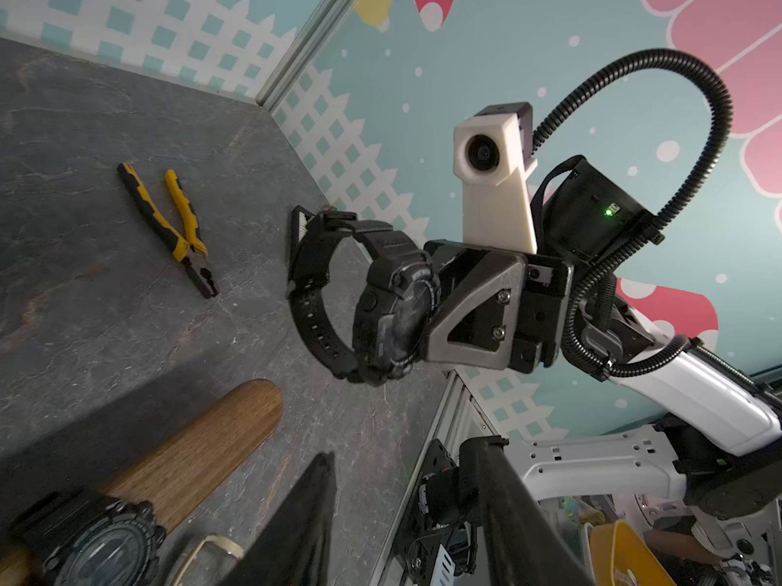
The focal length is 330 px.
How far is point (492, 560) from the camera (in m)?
0.08
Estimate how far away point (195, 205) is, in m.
0.45
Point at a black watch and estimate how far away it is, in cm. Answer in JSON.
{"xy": [400, 300], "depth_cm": 13.8}
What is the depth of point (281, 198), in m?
0.60
